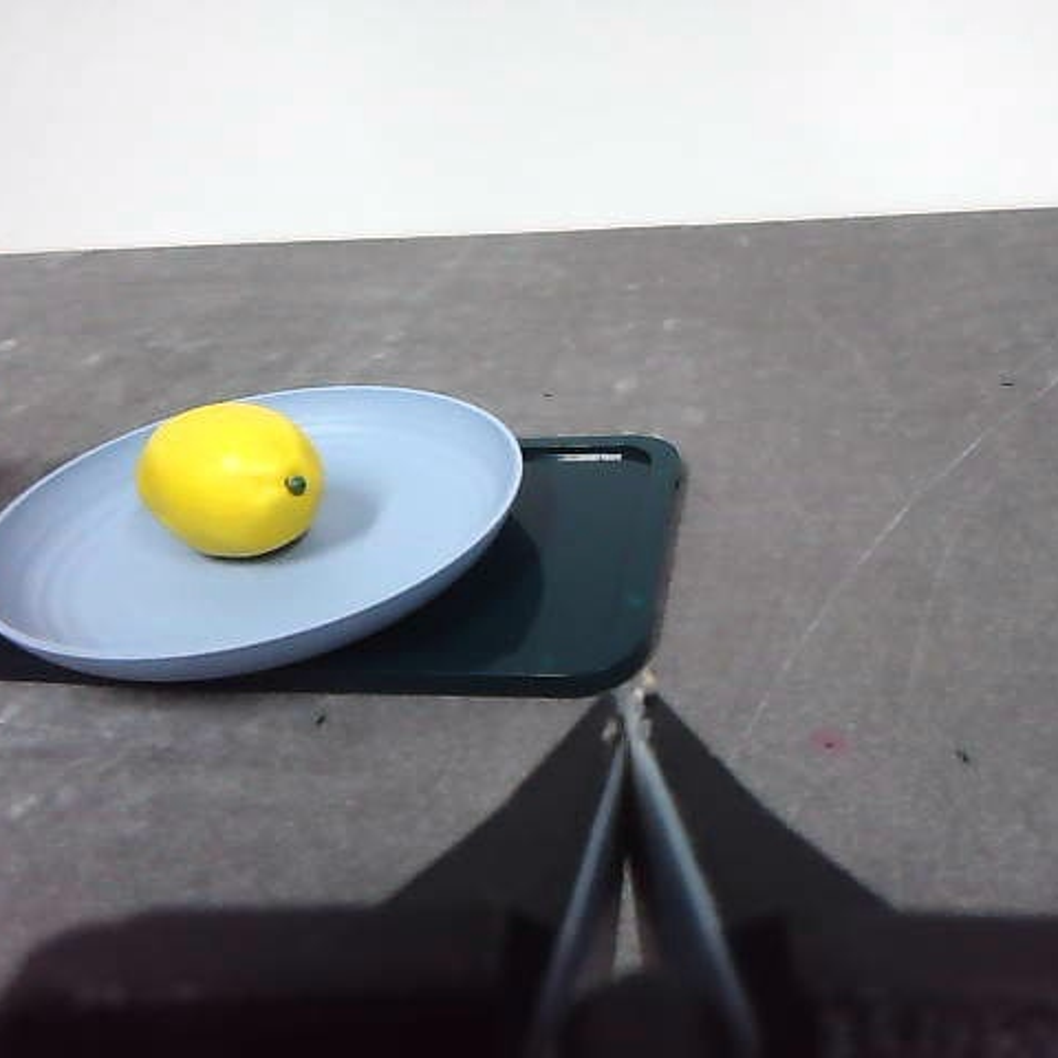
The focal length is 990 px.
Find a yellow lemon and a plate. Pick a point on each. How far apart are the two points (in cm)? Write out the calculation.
Yellow lemon: at (225, 472), depth ≈ 34.9 cm
Plate: at (78, 578), depth ≈ 36.9 cm
Offset in the image plane ≈ 7.3 cm
Depth offset = 36.9 - 34.9 = 2.0 cm
Distance = √(offset in the image plane² + depth offset²) = √(7.3² + 2.0²) = 7.6 cm
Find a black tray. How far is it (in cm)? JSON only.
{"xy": [554, 616], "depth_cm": 34.3}
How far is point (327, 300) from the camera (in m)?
0.65
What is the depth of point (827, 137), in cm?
69.3
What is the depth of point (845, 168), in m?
0.70
